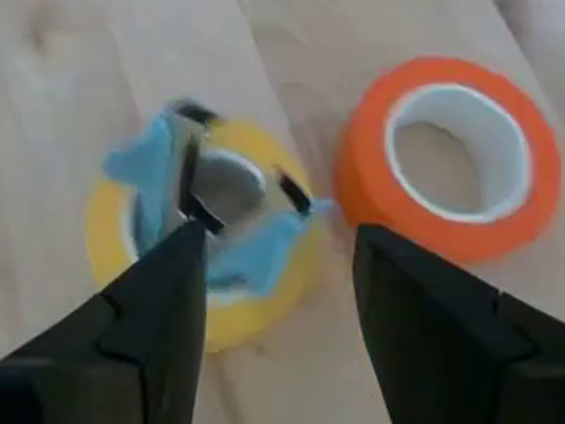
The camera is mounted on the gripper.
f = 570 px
**Of the orange tape roll at 441,91 and the yellow tape roll at 240,312, how many sit further left in the photo than the yellow tape roll at 240,312: one or none?**
none

**With y growing downward, would a filter keeping objects whose y is greater than the y of the yellow tape roll at 240,312 keep the orange tape roll at 441,91?**
no

**Looking at the front of a transparency of this image, is the yellow tape roll at 240,312 on the right or left of the orange tape roll at 441,91?**
left

**Sweeping a ruler's edge top-to-bottom across the picture, which object does it meet first, the yellow tape roll at 240,312 or the orange tape roll at 441,91?**
the orange tape roll

